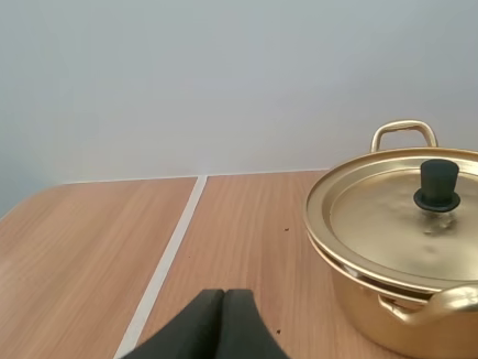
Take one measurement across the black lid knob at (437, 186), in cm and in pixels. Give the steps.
Physical size: about 3.3 cm
Opposite edges: (437, 159), (437, 211)
Size in pixels = 211 - 159 = 52 px
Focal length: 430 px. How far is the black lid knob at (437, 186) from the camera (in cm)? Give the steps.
Depth = focal length * physical size / size in pixels = 430 * 3.3 / 52 = 27.3 cm
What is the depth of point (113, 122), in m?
0.486
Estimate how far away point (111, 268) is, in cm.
37.3
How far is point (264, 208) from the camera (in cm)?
43.4
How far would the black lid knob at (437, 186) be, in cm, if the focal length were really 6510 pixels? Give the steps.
Depth = focal length * physical size / size in pixels = 6510 * 3.3 / 52 = 413.1 cm
